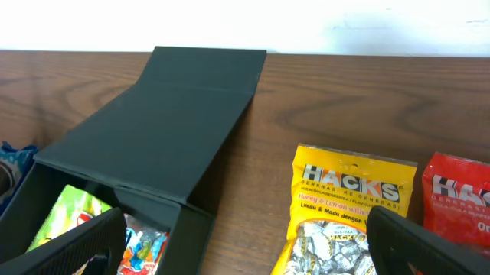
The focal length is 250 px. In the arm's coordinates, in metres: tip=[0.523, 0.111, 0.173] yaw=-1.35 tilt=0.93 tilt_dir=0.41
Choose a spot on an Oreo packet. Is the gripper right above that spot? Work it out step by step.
Oreo packet: pixel (16, 157)
Going straight down, the gripper lands at: (285, 249)
Gap right in the picture ≈ -0.371 m
Gap up in the picture ≈ 0.121 m
Picture right, in the arm's axes = (cos(yaw), sin(yaw)) = (cos(-1.35), sin(-1.35)) = (0.219, -0.976)
Picture up, in the arm's axes = (-sin(yaw), cos(yaw)) = (0.976, 0.219)
Move = gap right * picture right + gap up * picture up = -0.371 * (0.219, -0.976) + 0.121 * (0.976, 0.219) = (0.037, 0.389) m
Target = tip + move = (0.523, 0.111) + (0.037, 0.389) = (0.560, 0.500) m
Distance to move = sqrt(0.037^2 + 0.389^2) = 0.391 m
Lined up (within 0.02 m)? 0.391 >= 0.02, so no
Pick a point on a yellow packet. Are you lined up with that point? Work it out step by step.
Yellow packet: pixel (346, 182)
Going straight down, the gripper lands at: (285, 249)
Gap right in the picture ≈ 0.064 m
Gap up in the picture ≈ 0.060 m
Picture right, in the arm's axes = (cos(yaw), sin(yaw)) = (cos(-1.35), sin(-1.35)) = (0.219, -0.976)
Picture up, in the arm's axes = (-sin(yaw), cos(yaw)) = (0.976, 0.219)
Move = gap right * picture right + gap up * picture up = 0.064 * (0.219, -0.976) + 0.060 * (0.976, 0.219) = (0.073, -0.049) m
Target = tip + move = (0.523, 0.111) + (0.073, -0.049) = (0.596, 0.062) m
Distance to move = sqrt(0.073^2 + (-0.049)^2) = 0.088 m
Lined up (within 0.02 m)? 0.088 >= 0.02, so no
